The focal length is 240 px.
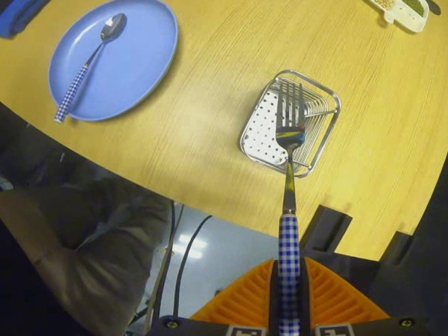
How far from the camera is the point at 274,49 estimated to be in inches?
11.52

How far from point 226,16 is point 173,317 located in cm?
37.0

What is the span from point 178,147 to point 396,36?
412 mm

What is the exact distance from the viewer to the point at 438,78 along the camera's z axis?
0.30 meters

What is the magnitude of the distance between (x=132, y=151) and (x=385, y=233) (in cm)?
43.5

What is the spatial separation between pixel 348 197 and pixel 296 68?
233mm

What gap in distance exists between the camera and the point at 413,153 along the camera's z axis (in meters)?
0.32

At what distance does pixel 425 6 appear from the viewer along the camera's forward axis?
0.25 metres

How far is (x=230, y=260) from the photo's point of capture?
3.492 ft

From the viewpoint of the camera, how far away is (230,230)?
40.91 inches

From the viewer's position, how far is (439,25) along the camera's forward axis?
0.887 ft

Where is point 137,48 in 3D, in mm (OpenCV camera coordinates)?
(-131, -181, 283)

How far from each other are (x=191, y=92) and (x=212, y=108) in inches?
1.42

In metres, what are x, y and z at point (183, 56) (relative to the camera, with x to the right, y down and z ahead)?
(-0.063, -0.166, 0.292)

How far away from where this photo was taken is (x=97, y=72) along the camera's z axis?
288mm

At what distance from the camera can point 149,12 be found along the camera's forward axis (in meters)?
0.26

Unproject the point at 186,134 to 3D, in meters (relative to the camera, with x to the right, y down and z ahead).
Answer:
(-0.049, -0.048, 0.310)

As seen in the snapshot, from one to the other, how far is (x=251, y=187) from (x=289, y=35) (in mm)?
252
